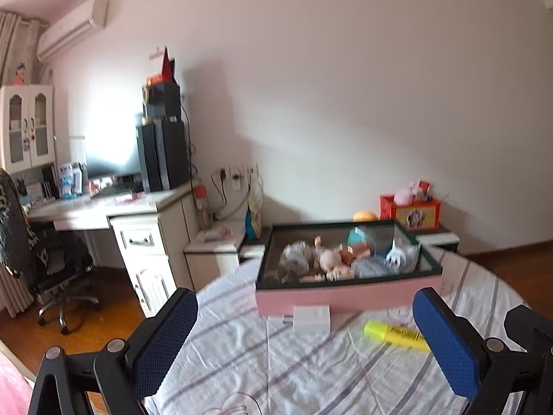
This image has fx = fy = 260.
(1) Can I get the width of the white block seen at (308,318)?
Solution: 1.9 in
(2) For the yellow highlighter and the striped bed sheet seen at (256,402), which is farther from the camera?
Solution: The yellow highlighter
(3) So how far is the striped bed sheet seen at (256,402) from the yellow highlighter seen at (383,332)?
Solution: 7.0 in
